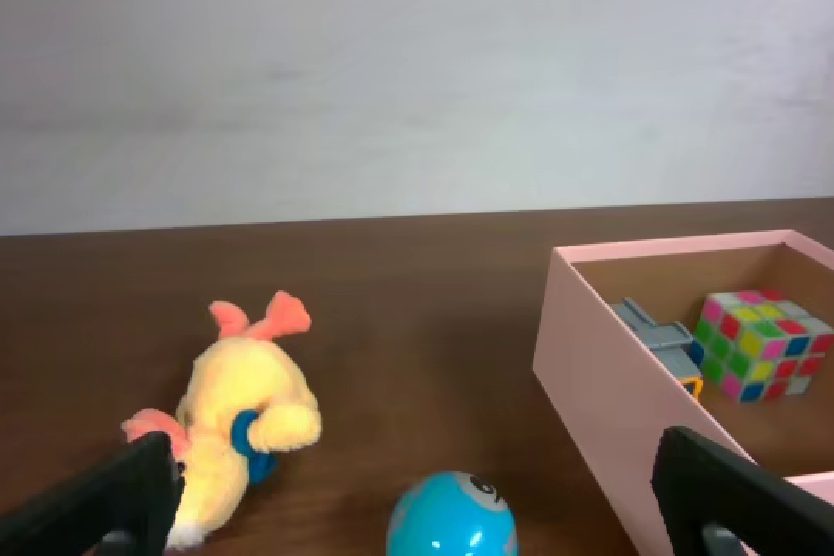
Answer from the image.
Along the approach direction, how far must the gripper still advance to reach the colour cube near <762, 345>? Roughly is fine.
roughly 21 centimeters
Sideways adjustment for the colour cube near <762, 345>? Roughly is fine.
22 centimeters to the right
How much more forward travel do the fingers need to be level with the box near <830, 437>? Roughly is fine.
roughly 18 centimeters
Right or left: which way to slide the gripper toward the box near <830, 437>?
right
